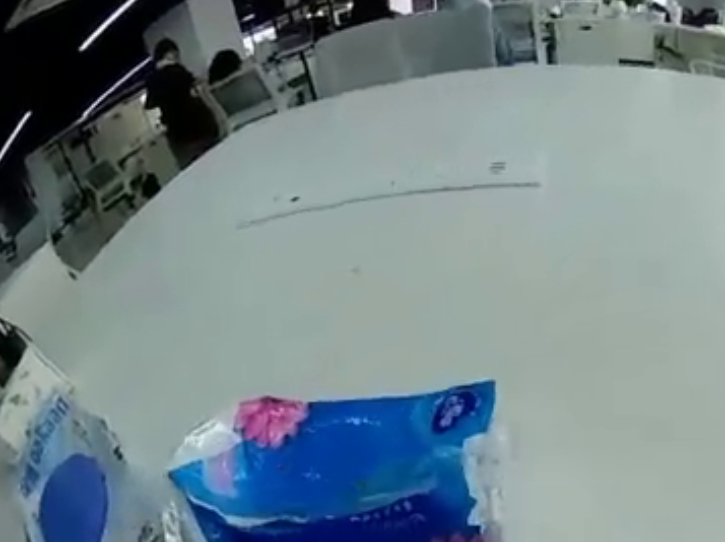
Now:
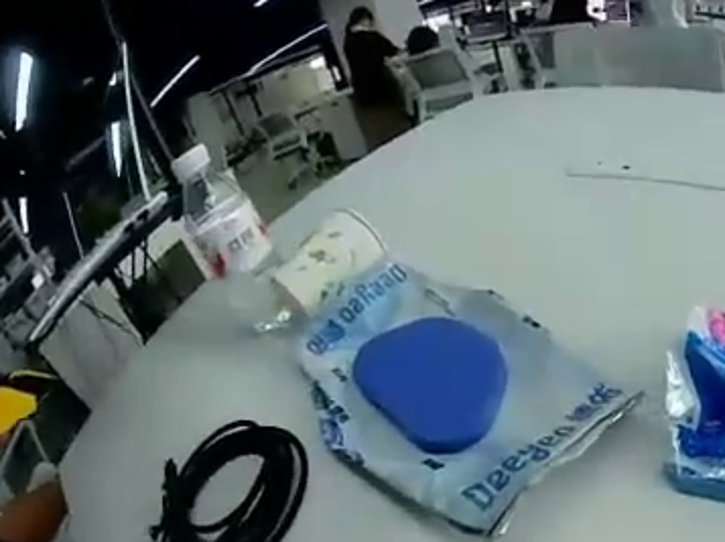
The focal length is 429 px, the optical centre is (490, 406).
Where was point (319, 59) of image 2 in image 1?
[145, 95]
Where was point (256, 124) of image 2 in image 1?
[88, 175]
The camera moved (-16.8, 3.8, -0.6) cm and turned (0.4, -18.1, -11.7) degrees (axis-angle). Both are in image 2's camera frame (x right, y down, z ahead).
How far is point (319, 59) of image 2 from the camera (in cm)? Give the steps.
Match in image 1: (145, 95)
Lens distortion: too large to triangulate
Depth ≈ 326.7 cm
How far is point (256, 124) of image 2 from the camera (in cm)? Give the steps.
Match in image 1: (88, 175)
Lens distortion: too large to triangulate
Depth ≈ 339.9 cm
